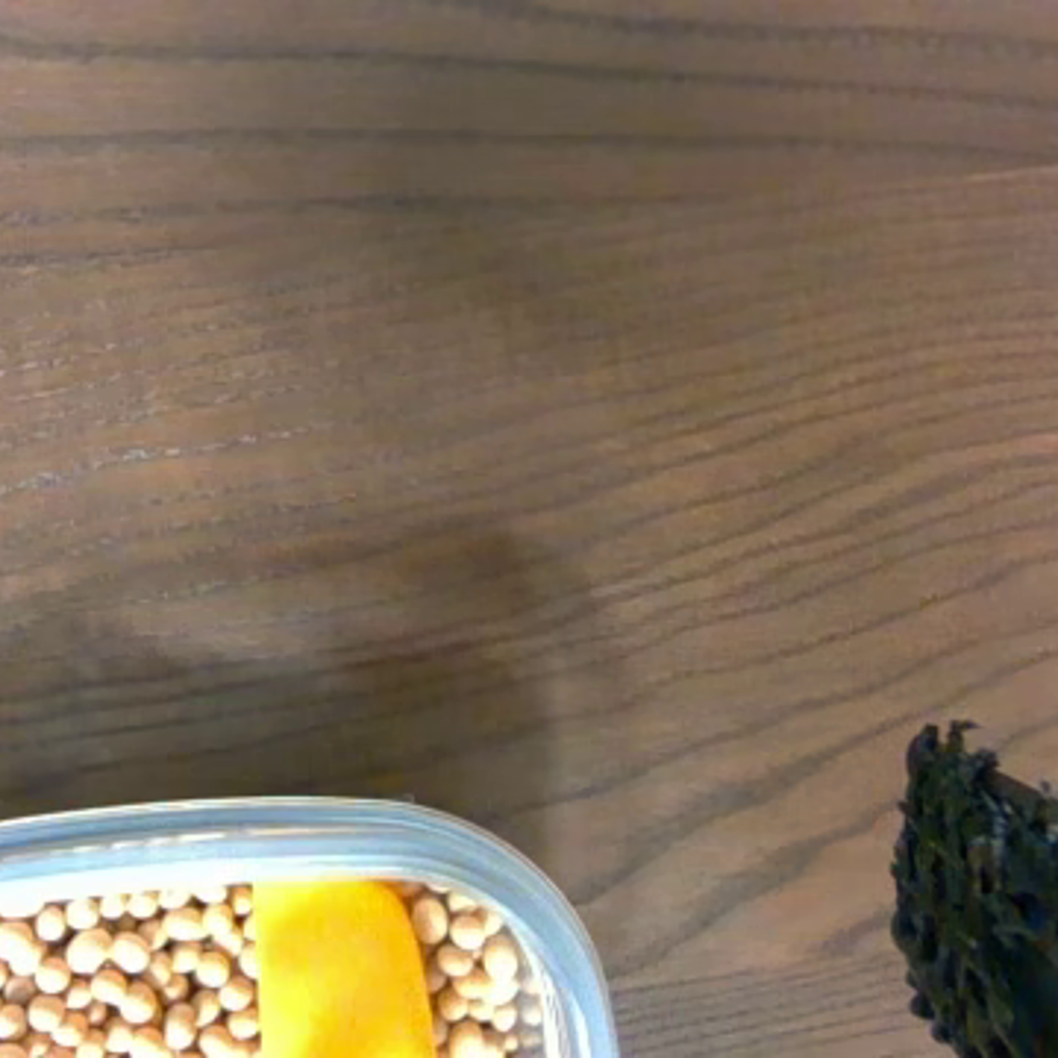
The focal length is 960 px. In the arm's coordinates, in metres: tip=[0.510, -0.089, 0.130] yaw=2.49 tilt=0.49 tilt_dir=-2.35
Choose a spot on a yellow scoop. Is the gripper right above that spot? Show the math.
Yellow scoop: at (339, 956)
Spot straight below the gripper: (357, 700)
Error right in the picture ≈ -0.004 m
Error up in the picture ≈ -0.037 m
Picture right, in the arm's axes = (cos(yaw), sin(yaw)) = (cos(2.49), sin(2.49)) = (-0.795, 0.606)
Picture up, in the arm's axes = (-sin(yaw), cos(yaw)) = (-0.606, -0.795)
Move = error right × picture right + error up × picture up = -0.004 × (-0.795, 0.606) + (-0.037) × (-0.606, -0.795) = (0.026, 0.027) m
Goal = tip + move = (0.510, -0.089) + (0.026, 0.027) = (0.536, -0.062) m
Length of the move = √(0.026² + 0.027²) = 0.037 m
Lined up (within 0.02 m)? 0.037 ≥ 0.02, so no
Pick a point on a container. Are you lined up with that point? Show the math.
Container: at (257, 839)
Spot straight below the gripper: (357, 700)
Error right in the picture ≈ -0.019 m
Error up in the picture ≈ -0.015 m
Picture right, in the arm's axes = (cos(yaw), sin(yaw)) = (cos(2.49), sin(2.49)) = (-0.795, 0.606)
Picture up, in the arm's axes = (-sin(yaw), cos(yaw)) = (-0.606, -0.795)
Move = error right × picture right + error up × picture up = -0.019 × (-0.795, 0.606) + (-0.015) × (-0.606, -0.795) = (0.024, 0.000) m
Goal = tip + move = (0.510, -0.089) + (0.024, 0.000) = (0.534, -0.089) m
Length of the move = √(0.024² + 0.000²) = 0.024 m
Lined up (within 0.02 m)? 0.024 ≥ 0.02, so no
